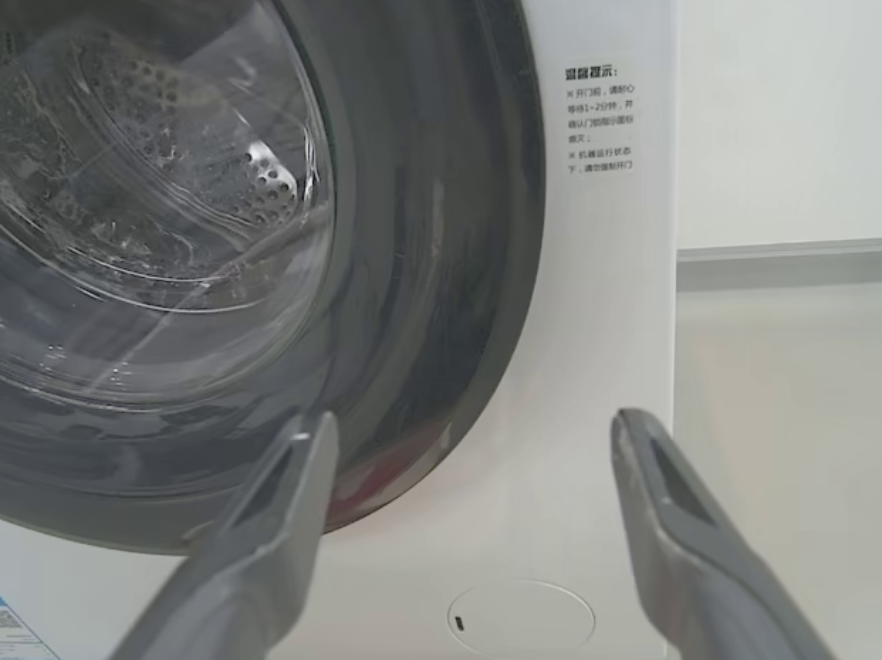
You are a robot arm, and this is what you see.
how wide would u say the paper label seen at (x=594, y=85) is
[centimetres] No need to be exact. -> Roughly 3 centimetres.
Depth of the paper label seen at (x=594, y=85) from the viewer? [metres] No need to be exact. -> About 0.30 metres.
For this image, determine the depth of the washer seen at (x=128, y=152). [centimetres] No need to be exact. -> Roughly 39 centimetres from the viewpoint.
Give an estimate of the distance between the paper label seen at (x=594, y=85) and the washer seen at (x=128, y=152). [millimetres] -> Close to 263 millimetres.
